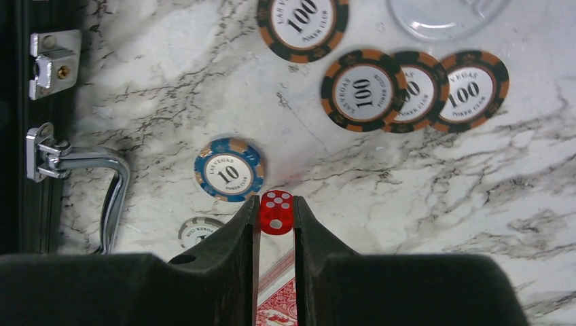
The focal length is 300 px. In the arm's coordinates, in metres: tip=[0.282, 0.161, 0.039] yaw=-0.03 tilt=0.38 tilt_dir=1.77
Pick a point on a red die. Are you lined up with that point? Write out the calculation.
Red die: at (276, 204)
Where the gripper would land: (279, 201)
Error right in the image ~ -0.001 m
Error up in the image ~ 0.000 m
Image right, in the arm's axes = (cos(yaw), sin(yaw)) = (cos(-0.03), sin(-0.03)) = (1.000, -0.030)
Image up, in the arm's axes = (-sin(yaw), cos(yaw)) = (0.030, 1.000)
Move = error right * image right + error up * image up = -0.001 * (1.000, -0.030) + 0.000 * (0.030, 1.000) = (-0.001, 0.000) m
Target = tip + move = (0.282, 0.161) + (-0.001, 0.000) = (0.281, 0.161) m
Length of the move = sqrt((-0.001)**2 + 0.000**2) = 0.001 m
Lined up (within 0.02 m)? 0.001 < 0.02, so yes
